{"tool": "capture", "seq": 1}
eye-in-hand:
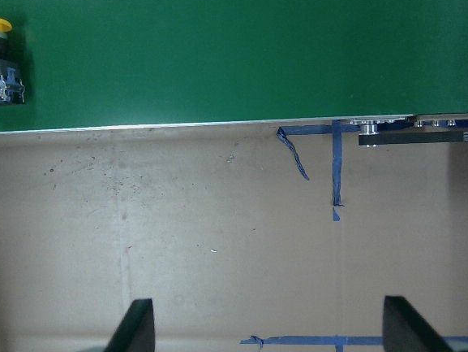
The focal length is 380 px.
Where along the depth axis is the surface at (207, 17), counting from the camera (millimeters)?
343 mm

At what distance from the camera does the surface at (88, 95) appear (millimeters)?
358 mm

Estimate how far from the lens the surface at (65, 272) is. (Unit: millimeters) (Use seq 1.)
458 mm

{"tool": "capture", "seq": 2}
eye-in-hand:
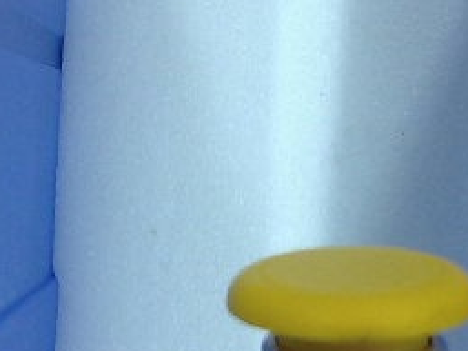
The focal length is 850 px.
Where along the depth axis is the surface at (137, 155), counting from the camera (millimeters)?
302 mm

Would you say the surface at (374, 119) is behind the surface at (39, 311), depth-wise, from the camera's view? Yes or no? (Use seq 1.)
no

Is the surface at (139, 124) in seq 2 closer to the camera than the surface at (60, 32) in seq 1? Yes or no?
yes

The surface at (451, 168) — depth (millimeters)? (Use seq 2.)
303 mm

